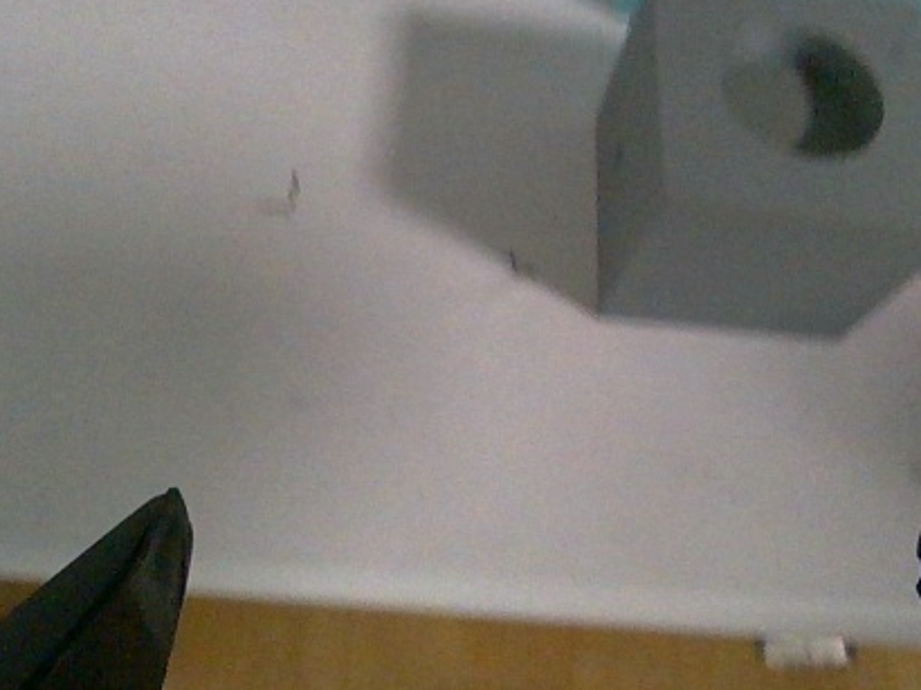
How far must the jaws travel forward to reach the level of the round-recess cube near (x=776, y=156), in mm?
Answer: 171
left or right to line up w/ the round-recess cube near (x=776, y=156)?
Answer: right
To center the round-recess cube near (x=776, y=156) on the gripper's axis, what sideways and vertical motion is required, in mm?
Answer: 85 right; 21 down
